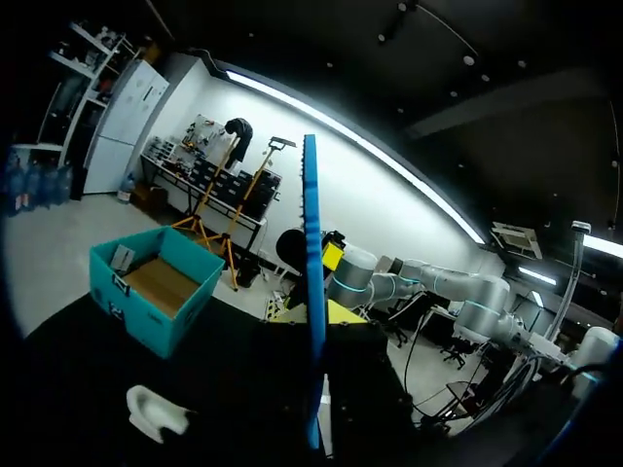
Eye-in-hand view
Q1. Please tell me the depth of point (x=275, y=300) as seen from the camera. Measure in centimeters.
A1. Around 251.0 cm

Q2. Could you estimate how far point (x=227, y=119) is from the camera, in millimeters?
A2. Around 2897 mm

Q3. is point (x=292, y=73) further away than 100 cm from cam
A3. Yes

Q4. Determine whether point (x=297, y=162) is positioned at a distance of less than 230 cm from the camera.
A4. No

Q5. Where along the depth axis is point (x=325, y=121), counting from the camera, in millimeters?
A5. Around 2818 mm

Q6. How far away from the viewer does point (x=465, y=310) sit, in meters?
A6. Around 0.396 m

